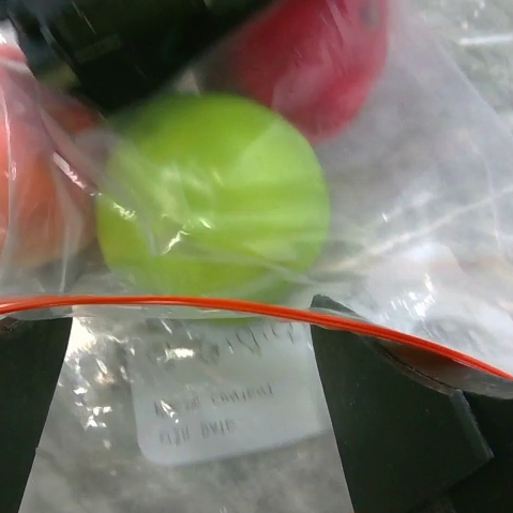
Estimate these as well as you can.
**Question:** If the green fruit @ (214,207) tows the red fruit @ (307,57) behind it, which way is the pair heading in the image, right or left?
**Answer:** left

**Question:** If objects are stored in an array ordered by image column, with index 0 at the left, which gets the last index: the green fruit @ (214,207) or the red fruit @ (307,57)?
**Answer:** the red fruit

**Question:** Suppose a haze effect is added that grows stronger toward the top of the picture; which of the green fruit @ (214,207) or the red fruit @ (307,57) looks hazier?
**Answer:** the red fruit

